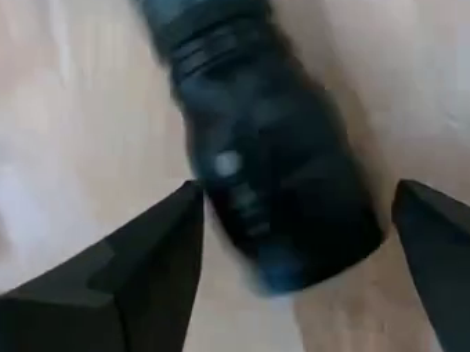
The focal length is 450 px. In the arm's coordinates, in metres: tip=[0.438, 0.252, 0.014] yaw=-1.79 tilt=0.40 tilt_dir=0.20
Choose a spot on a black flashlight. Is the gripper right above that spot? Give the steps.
Black flashlight: pixel (246, 138)
Spot straight below the gripper: (303, 198)
Gap right in the picture ≈ -0.011 m
Gap up in the picture ≈ 0.015 m
Picture right, in the arm's axes = (cos(yaw), sin(yaw)) = (cos(-1.79), sin(-1.79)) = (-0.217, -0.976)
Picture up, in the arm's axes = (-sin(yaw), cos(yaw)) = (0.976, -0.217)
Move = gap right * picture right + gap up * picture up = -0.011 * (-0.217, -0.976) + 0.015 * (0.976, -0.217) = (0.017, 0.007) m
Goal = tip + move = (0.438, 0.252) + (0.017, 0.007) = (0.455, 0.259) m
Distance to move = sqrt(0.017^2 + 0.007^2) = 0.018 m
Lined up (within 0.02 m)? 0.018 < 0.02, so yes
